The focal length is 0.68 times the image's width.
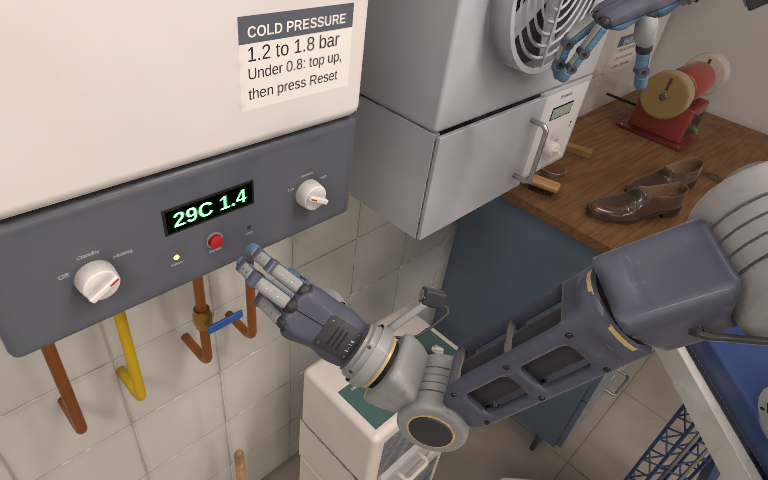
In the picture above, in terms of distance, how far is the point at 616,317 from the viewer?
0.368 m

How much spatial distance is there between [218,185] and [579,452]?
175.1cm

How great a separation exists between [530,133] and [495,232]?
598mm

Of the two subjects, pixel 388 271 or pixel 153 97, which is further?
pixel 388 271

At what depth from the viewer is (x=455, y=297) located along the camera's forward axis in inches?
71.19

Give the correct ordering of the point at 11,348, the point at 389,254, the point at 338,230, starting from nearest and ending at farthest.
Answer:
1. the point at 11,348
2. the point at 338,230
3. the point at 389,254

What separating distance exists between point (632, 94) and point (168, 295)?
6.732 ft

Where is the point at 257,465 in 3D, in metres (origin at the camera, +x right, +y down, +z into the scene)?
(-0.379, 0.675, 1.569)

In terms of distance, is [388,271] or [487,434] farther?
[487,434]

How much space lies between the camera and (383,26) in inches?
30.75

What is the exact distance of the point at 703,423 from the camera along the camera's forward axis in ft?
2.361

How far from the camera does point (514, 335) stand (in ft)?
1.498

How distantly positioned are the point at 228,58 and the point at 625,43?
1893mm

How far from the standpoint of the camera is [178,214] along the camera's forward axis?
529 millimetres

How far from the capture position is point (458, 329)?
186.0 cm

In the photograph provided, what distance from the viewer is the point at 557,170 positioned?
1567 mm

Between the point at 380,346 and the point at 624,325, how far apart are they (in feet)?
0.717

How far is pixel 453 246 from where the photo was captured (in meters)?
1.722

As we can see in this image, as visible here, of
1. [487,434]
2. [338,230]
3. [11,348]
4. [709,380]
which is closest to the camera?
[11,348]

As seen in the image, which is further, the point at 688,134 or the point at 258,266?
the point at 688,134

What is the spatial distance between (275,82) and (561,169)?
1.230 metres

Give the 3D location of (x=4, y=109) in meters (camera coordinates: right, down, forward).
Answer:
(-0.269, -0.092, 0.371)

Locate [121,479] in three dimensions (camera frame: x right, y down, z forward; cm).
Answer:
(-57.5, 52.5, 114.8)
